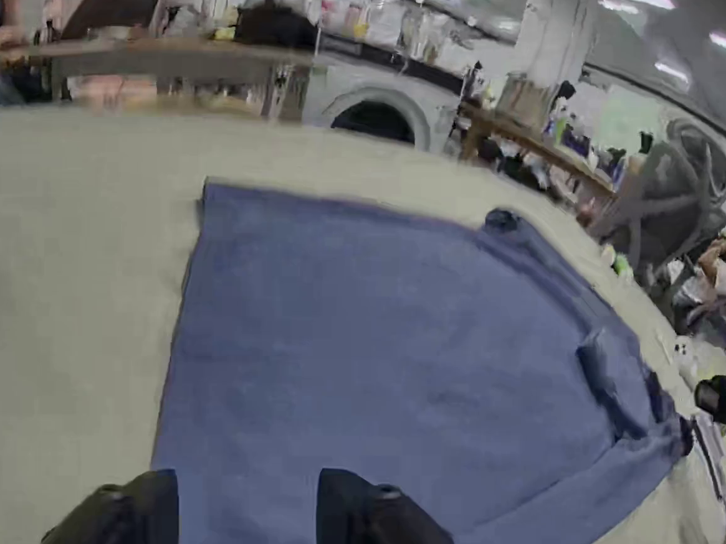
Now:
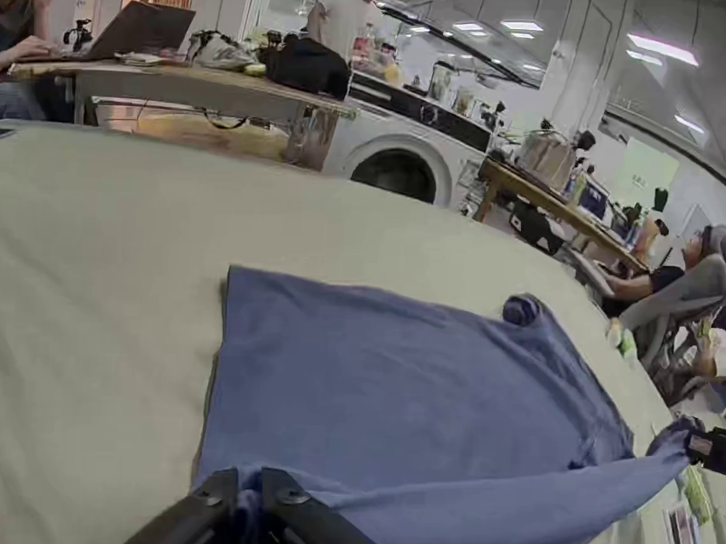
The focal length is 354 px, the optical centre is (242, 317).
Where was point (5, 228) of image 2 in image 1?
out of view
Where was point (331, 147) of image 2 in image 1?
[305, 108]
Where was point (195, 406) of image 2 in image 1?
[175, 288]
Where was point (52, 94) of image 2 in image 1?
[29, 83]
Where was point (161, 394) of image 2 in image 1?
[140, 281]
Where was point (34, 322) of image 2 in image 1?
[20, 240]
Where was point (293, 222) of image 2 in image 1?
[268, 156]
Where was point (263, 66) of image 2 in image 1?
[232, 32]
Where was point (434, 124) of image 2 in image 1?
[406, 72]
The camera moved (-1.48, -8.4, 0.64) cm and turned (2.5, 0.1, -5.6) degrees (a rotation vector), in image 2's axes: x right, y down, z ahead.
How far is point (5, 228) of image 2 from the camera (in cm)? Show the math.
Match in image 1: out of view, so can't triangulate
Depth ≈ 37.3 cm
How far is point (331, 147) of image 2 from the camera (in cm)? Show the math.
Match in image 1: (305, 108)
Lens distortion: too large to triangulate
Depth ≈ 109.2 cm
